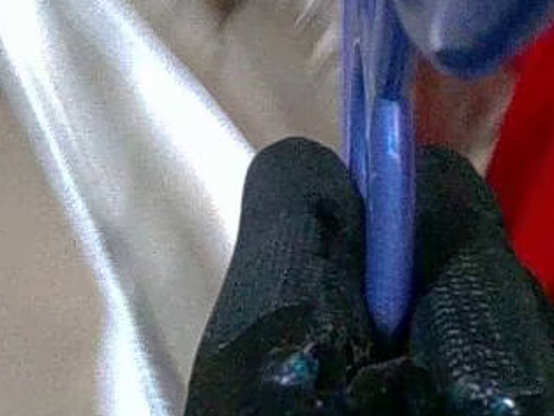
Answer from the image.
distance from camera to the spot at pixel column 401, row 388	2.5 inches
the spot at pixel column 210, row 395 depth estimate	2.5 inches
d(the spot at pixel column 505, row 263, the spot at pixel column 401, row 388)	0.6 inches
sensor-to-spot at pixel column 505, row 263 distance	2.8 inches
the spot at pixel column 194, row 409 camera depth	2.5 inches
